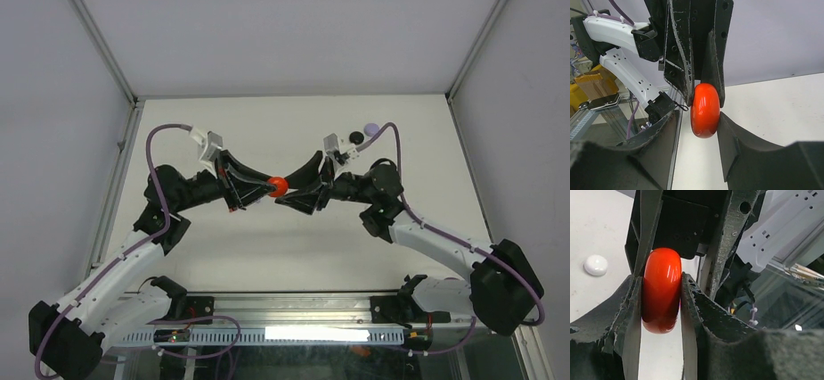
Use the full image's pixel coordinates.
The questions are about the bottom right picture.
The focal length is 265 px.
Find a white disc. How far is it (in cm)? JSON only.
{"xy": [596, 265], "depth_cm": 54.2}
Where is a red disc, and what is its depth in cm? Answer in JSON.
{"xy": [661, 289], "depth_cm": 13.1}
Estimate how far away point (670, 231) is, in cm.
22.4
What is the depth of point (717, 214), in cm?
21.6
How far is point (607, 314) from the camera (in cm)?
8.8
